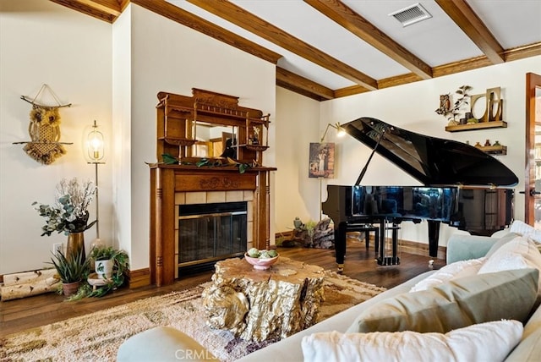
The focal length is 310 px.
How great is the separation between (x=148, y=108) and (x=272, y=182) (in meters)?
2.08

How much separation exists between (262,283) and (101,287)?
1.98 meters

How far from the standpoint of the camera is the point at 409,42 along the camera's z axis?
3912 millimetres

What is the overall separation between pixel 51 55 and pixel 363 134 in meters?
3.72

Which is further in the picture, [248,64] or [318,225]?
[318,225]

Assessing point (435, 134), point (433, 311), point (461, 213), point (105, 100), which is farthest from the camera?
point (435, 134)

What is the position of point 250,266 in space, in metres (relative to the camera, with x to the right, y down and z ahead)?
(-0.15, 0.65, 2.37)

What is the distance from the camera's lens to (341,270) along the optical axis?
3.76m

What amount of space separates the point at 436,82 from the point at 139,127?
427cm

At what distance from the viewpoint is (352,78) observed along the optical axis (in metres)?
5.02

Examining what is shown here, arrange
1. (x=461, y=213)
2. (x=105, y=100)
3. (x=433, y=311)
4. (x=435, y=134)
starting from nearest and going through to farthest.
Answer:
(x=433, y=311), (x=461, y=213), (x=105, y=100), (x=435, y=134)

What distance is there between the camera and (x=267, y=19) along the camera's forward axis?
370cm

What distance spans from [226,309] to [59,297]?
1.96 metres

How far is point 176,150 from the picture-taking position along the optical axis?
3674mm

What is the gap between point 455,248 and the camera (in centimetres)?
218

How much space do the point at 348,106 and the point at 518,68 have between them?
253cm

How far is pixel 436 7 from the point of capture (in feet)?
10.2

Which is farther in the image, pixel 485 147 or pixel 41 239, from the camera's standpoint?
pixel 485 147

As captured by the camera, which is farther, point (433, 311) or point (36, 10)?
point (36, 10)

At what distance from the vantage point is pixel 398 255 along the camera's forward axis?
455cm

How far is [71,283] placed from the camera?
3.09m

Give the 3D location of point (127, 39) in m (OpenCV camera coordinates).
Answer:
(-1.58, -1.56, 3.40)

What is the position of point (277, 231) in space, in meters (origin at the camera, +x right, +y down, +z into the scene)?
(0.13, 0.90, 5.54)
